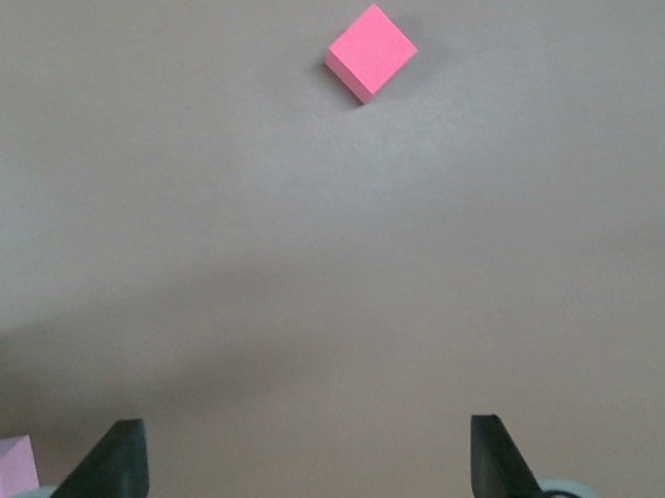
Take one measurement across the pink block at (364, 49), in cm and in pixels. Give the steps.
Actual size ≈ 5.8 cm
Edge pixels: (346, 30), (391, 76)
Size in pixels = sqrt((391 - 346)^2 + (76 - 30)^2) = 64 px
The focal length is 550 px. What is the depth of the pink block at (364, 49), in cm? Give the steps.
Depth = focal length * actual size / size in pixels = 550 * 5.8 / 64 = 49.8 cm
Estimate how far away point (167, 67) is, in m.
0.545
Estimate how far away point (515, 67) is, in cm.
57.1
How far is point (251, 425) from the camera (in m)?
0.580
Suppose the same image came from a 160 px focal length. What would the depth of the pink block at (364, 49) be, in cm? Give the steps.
Depth = focal length * actual size / size in pixels = 160 * 5.8 / 64 = 14.5 cm
